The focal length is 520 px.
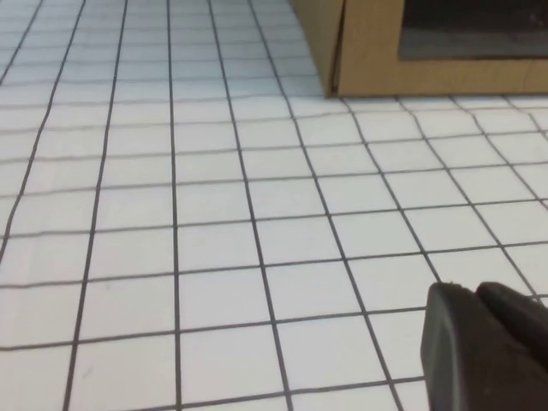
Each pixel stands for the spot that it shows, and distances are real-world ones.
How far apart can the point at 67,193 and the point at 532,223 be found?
287mm

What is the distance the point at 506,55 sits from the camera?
1.370 feet

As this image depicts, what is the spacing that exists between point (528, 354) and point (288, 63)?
0.423 meters

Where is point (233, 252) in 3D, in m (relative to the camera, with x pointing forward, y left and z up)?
(0.291, 0.020, -0.023)

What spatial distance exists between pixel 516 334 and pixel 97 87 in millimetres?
402

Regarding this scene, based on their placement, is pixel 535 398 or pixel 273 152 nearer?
pixel 535 398

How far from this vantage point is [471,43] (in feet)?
1.341

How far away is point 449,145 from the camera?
0.383 m

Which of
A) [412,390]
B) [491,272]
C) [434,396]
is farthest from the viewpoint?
[491,272]

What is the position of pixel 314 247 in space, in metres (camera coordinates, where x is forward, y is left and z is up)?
(0.296, -0.026, -0.020)

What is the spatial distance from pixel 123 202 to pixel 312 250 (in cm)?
12.0

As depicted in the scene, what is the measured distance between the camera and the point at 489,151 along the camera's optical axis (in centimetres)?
37.9

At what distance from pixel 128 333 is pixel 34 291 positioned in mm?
57

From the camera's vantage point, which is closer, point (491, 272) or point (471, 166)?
point (491, 272)

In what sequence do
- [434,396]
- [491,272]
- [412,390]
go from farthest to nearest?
[491,272]
[412,390]
[434,396]

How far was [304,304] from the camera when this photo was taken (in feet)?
0.869

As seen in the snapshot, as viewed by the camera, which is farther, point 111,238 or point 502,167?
point 502,167

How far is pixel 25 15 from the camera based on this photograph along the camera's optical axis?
1.765 ft

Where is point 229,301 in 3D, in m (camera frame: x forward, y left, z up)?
(0.264, 0.020, -0.046)

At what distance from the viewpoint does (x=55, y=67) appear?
1.482 ft

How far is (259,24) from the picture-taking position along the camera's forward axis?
0.544 metres

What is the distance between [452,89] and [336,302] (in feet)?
0.807

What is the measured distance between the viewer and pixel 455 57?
0.413m
